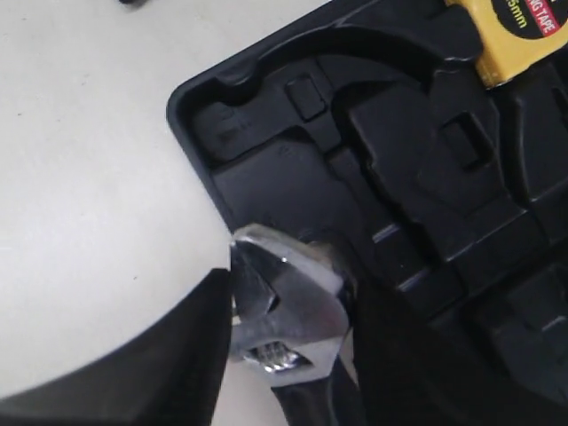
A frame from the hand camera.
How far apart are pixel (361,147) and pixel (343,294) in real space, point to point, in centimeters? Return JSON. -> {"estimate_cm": 10.1}
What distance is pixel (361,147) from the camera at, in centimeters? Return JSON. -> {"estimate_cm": 20.8}
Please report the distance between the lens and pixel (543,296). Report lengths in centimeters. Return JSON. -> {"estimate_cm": 21.0}
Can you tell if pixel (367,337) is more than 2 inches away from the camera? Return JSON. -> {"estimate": true}
